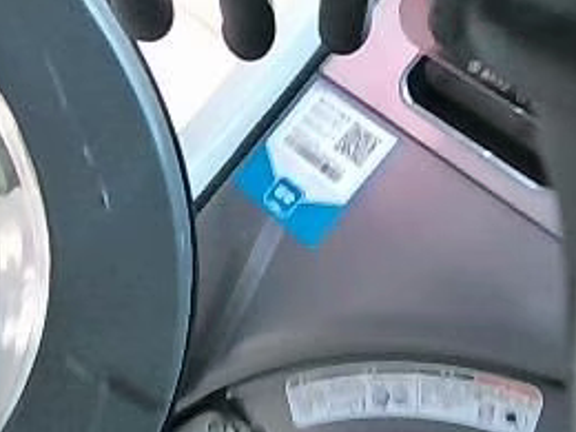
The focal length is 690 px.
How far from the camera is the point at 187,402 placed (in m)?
0.339

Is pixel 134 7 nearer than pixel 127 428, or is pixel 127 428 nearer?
pixel 134 7

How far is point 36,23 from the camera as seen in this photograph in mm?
260

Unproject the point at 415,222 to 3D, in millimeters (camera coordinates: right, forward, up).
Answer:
(60, 332, -3)

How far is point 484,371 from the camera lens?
0.318 meters

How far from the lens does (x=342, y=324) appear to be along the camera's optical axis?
33.4cm

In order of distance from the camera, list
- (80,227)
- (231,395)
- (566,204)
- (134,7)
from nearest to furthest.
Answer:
(566,204)
(134,7)
(80,227)
(231,395)

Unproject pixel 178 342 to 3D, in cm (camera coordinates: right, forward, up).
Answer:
(-4.7, 29.1, -5.4)

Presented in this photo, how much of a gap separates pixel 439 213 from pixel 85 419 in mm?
184

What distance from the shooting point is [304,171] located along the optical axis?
341 millimetres

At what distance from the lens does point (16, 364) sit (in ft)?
0.900

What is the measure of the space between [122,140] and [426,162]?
0.468ft

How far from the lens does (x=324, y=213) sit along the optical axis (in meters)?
0.338

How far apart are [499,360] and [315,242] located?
0.100 meters

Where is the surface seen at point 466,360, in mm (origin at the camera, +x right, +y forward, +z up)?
(82, 324, -67)

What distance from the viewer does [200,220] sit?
34.5 cm

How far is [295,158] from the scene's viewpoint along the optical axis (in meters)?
0.342

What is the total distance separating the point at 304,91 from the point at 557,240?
137 mm

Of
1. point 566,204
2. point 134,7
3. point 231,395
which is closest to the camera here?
point 566,204

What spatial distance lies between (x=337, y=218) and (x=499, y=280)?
0.261ft

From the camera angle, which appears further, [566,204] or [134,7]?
[134,7]

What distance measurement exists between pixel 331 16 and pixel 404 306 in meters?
0.180
